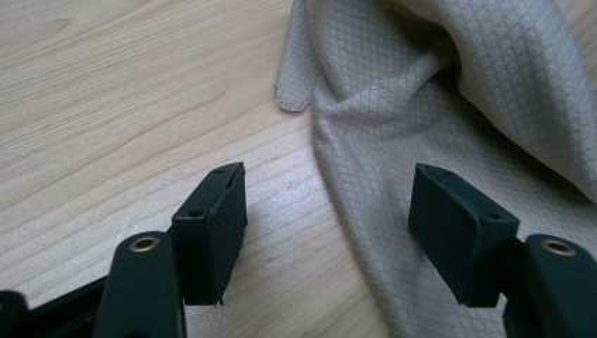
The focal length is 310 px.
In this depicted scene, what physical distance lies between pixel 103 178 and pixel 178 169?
0.028 metres

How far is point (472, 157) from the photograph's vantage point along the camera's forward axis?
0.357ft

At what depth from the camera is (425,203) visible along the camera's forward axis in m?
0.082

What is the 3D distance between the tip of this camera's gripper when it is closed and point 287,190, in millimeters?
14

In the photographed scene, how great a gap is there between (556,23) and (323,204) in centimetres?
9.0

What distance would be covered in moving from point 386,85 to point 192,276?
0.098m

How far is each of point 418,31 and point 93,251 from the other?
0.145 meters

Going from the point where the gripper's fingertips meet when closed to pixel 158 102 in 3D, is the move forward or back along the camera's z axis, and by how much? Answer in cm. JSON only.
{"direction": "forward", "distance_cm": 2.2}

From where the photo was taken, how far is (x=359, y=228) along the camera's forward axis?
0.105m

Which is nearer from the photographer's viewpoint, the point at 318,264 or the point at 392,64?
the point at 318,264

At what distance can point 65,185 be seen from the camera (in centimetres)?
11.3

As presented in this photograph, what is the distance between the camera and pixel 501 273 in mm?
63

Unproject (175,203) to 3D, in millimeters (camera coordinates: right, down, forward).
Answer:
(-44, 13, 110)

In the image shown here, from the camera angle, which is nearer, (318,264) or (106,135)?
(318,264)

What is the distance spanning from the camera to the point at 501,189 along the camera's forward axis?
0.339ft

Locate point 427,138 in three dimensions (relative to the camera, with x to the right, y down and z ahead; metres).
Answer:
(0.052, -0.012, 0.121)

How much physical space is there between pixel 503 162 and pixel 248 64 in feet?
0.383

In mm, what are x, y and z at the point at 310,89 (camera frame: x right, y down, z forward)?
(6, -35, 136)

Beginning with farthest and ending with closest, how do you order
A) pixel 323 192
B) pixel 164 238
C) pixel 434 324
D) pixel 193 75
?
pixel 193 75 > pixel 323 192 > pixel 434 324 > pixel 164 238

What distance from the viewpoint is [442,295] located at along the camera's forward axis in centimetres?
9.4

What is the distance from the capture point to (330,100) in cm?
12.9

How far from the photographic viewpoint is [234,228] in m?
0.082

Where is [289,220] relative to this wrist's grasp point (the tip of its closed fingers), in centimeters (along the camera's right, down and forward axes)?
(-1.3, 1.1, -0.5)

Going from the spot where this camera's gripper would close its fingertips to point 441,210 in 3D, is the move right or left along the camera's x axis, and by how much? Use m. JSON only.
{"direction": "right", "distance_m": 0.025}

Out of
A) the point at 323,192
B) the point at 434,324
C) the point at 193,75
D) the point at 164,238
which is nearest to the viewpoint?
the point at 164,238

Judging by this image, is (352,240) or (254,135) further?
(254,135)

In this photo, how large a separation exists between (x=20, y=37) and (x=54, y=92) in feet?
0.162
